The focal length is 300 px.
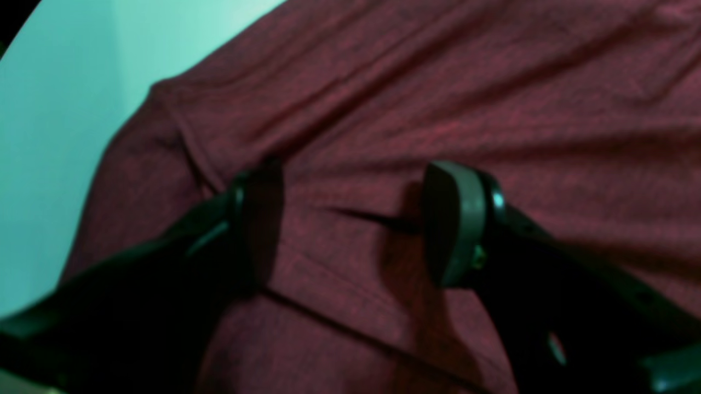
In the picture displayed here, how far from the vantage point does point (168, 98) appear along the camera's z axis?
0.404 ft

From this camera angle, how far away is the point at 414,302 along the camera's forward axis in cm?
11.1

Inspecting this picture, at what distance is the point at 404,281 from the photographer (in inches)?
4.44

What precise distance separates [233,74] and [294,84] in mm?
27

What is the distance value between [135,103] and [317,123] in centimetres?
7.7

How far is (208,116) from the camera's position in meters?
0.123

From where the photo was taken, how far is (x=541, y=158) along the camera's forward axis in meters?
0.133

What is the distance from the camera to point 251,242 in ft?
0.282

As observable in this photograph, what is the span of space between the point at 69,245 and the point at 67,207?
0.050ft

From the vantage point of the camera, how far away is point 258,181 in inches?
3.56

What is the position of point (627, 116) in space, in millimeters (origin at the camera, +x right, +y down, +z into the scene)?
(123, -38, 133)

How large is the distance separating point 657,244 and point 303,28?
0.180m

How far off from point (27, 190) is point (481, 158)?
0.623ft

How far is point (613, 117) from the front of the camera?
5.25 inches

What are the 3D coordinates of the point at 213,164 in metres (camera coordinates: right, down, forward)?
(-0.055, -0.014, 0.114)

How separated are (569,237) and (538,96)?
0.065 m

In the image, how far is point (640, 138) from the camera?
0.430 ft

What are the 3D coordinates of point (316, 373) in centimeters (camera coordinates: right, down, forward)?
(-1.6, 6.8, 11.6)
